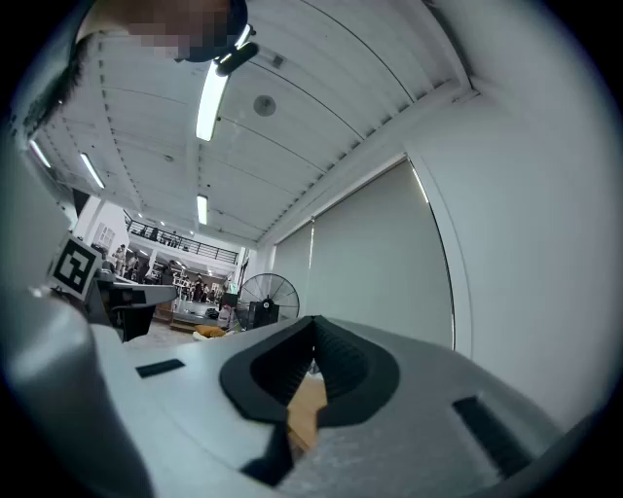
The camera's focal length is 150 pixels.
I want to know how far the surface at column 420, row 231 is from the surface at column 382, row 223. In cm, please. The vector from the surface at column 420, row 231 to the surface at column 382, row 223 has a length of 42 cm.
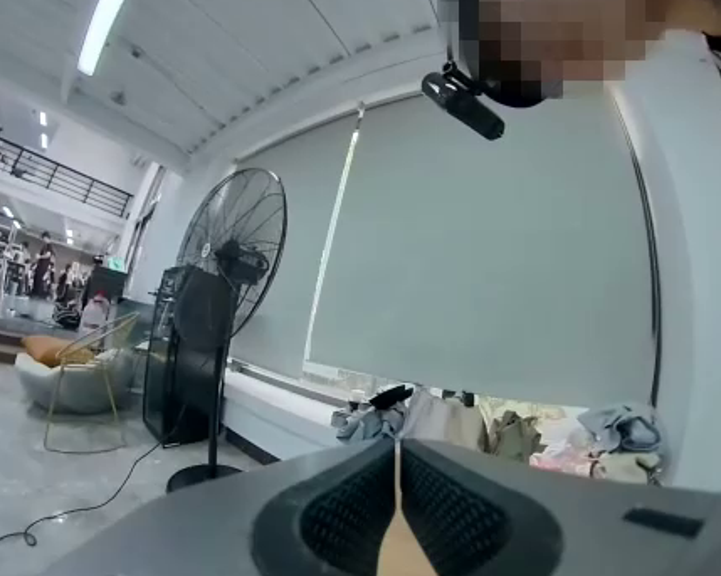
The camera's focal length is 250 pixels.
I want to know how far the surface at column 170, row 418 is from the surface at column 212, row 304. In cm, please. The vector from the surface at column 170, row 418 to the surface at column 212, row 304 has a length of 89 cm.
